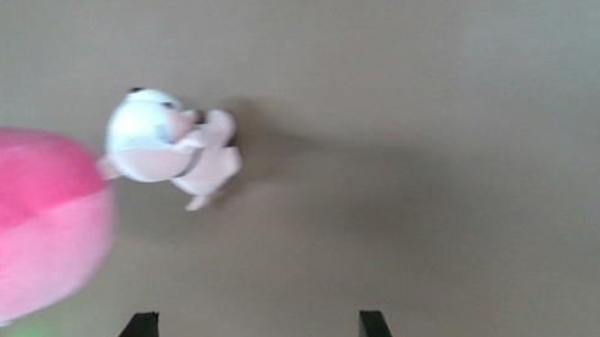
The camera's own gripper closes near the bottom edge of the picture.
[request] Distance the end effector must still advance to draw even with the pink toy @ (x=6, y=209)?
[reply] 12.5 centimeters
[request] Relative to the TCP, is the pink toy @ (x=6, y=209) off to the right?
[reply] no
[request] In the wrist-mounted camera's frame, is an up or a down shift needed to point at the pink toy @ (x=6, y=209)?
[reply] up
